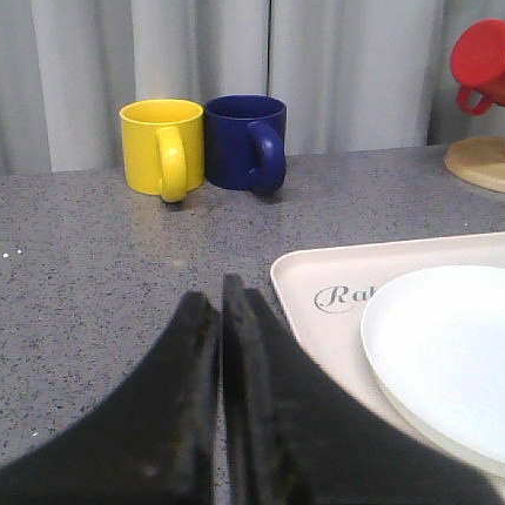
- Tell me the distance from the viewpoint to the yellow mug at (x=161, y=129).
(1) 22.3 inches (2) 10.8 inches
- (1) 22.3 inches
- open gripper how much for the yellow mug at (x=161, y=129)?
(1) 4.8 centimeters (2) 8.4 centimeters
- (2) 8.4 centimeters
